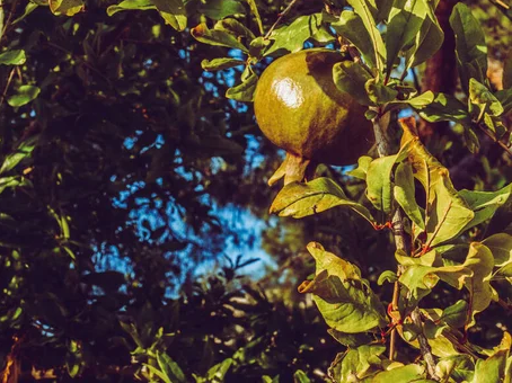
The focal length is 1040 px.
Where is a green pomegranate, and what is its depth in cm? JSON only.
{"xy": [309, 114], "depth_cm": 63.8}
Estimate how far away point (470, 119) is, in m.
0.657
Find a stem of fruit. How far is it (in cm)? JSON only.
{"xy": [405, 249], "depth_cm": 61.2}
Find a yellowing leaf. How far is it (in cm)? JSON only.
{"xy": [314, 199], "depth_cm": 61.6}
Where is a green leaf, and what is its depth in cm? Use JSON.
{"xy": [411, 2], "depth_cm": 60.5}
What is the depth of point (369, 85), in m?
0.599
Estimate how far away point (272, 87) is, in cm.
65.8
